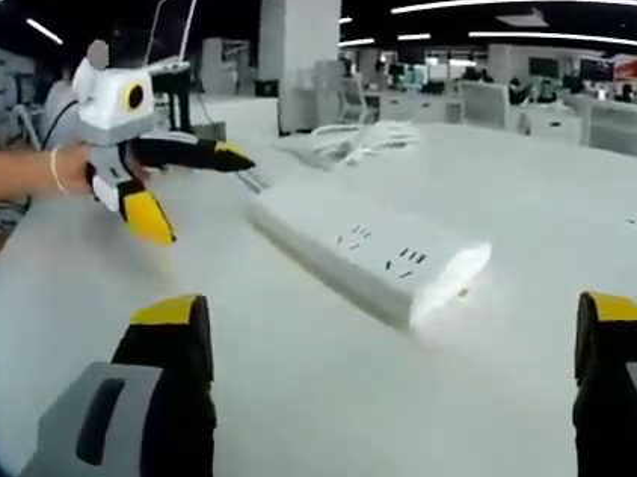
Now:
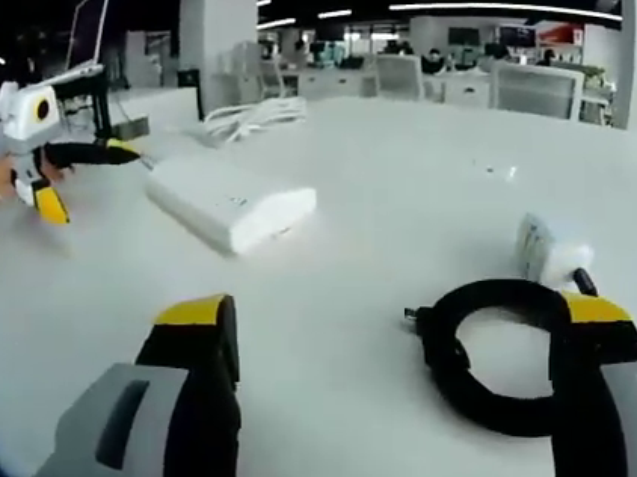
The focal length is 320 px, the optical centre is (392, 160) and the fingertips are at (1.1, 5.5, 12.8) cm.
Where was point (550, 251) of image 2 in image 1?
out of view
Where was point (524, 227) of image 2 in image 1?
out of view
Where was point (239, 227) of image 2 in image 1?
[423, 295]
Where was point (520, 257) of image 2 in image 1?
out of view
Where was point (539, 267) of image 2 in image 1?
out of view
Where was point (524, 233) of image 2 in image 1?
out of view
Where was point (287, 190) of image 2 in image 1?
[466, 245]
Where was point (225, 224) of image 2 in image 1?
[403, 289]
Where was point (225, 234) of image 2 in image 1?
[401, 302]
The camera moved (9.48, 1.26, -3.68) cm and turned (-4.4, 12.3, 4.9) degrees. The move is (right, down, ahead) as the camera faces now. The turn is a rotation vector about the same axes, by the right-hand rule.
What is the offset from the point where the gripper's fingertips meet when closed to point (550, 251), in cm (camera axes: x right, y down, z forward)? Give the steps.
Match in image 1: out of view, so can't triangulate
Depth by eye ≈ 15.9 cm
Right of the camera ≈ 8.9 cm
Down from the camera ≈ 5.1 cm
Offset = (right, down, depth) - fingertips = (8.9, 5.1, 15.9) - (1.1, 5.5, 12.8) = (7.8, -0.4, 3.1) cm
Between the fingers? no
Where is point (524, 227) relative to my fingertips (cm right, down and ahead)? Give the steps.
Match in image 1: out of view, so can't triangulate
Depth by eye ≈ 19.7 cm
Right of the camera ≈ 8.8 cm
Down from the camera ≈ 4.4 cm
Offset = (right, down, depth) - fingertips = (8.8, 4.4, 19.7) - (1.1, 5.5, 12.8) = (7.7, -1.1, 6.9) cm
Between the fingers? no
